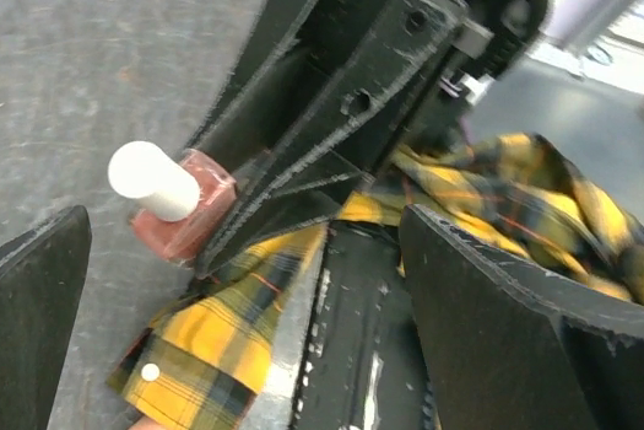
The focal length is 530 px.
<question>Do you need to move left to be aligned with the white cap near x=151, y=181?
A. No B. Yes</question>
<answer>B</answer>
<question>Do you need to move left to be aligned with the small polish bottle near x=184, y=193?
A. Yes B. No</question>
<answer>A</answer>
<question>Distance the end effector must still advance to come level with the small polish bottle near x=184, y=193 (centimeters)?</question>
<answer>1.0 centimeters.</answer>
